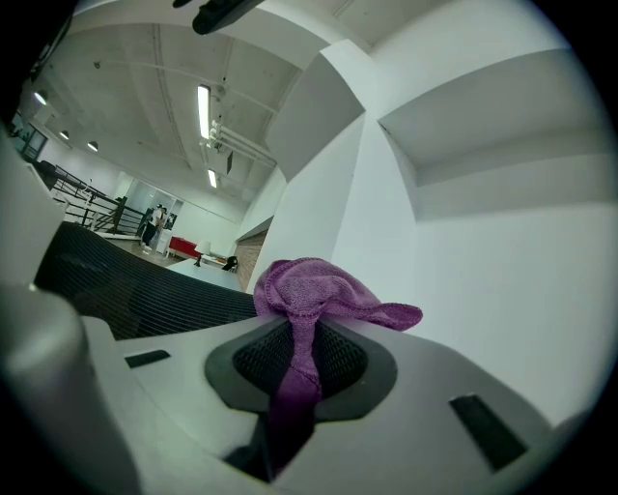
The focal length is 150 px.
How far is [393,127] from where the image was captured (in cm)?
21.4

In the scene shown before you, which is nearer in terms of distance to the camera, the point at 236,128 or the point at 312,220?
the point at 312,220

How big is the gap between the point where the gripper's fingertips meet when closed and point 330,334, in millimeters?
37

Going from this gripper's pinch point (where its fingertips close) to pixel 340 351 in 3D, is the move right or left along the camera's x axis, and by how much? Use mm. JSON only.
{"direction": "right", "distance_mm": 28}

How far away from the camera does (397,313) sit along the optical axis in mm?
101

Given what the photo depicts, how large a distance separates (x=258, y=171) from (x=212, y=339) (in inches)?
138.66

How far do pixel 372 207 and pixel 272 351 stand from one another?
194 millimetres

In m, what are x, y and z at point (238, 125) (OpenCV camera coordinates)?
(-1.210, -2.129, 2.099)

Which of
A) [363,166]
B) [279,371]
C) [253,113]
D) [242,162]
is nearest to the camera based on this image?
[279,371]

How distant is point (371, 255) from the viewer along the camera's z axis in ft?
0.58

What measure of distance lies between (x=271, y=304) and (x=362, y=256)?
12.1 cm

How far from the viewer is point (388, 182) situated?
0.698ft

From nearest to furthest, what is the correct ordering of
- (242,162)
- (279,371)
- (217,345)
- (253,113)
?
(217,345) < (279,371) < (253,113) < (242,162)

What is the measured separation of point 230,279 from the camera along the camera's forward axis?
177.2 cm

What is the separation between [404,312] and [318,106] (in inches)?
16.90

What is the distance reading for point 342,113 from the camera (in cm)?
24.9

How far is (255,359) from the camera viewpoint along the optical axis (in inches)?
2.44

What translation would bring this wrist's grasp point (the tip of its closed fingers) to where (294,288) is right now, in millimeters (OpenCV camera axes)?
(1, -20, -7)

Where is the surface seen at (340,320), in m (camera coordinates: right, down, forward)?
(0.023, 0.050, 0.083)

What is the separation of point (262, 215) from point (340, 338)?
1.28 metres

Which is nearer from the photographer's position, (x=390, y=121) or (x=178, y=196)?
(x=390, y=121)

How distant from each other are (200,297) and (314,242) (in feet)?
0.50

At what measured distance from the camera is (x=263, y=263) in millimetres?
396

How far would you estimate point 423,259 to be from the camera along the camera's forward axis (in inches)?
8.62

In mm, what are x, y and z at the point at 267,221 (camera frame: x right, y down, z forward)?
(-255, -137, 1002)

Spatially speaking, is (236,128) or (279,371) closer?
(279,371)

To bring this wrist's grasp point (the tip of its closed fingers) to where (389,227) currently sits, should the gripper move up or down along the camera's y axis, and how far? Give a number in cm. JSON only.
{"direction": "up", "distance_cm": 7.4}
